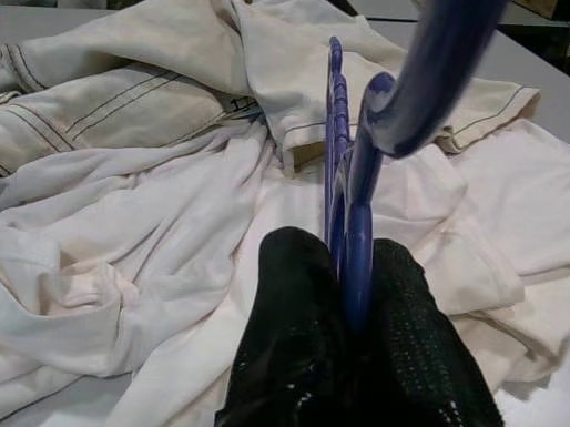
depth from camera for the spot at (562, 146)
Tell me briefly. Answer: The z-distance from the camera to the spot at (562, 146) is 28.0 cm.
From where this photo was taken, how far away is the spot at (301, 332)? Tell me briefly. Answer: The distance from the camera to the spot at (301, 332) is 6.1 cm.
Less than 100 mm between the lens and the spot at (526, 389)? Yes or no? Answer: No
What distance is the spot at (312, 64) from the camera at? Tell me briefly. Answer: The spot at (312, 64) appears at a camera distance of 28.3 cm.
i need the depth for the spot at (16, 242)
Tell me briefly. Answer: Relative to the camera, the spot at (16, 242) sits at a depth of 20.8 cm.
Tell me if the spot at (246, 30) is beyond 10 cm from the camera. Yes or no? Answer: Yes
